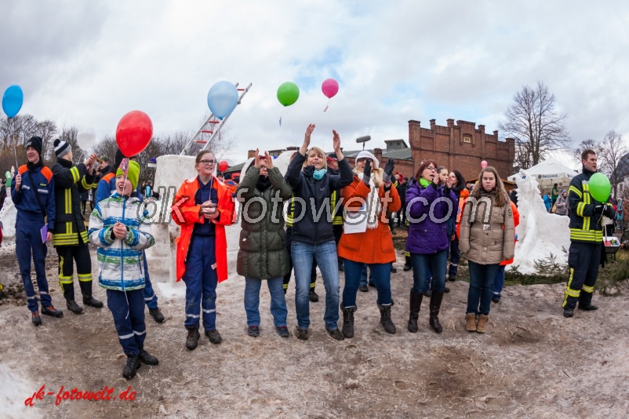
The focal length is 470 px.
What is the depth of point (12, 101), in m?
5.562
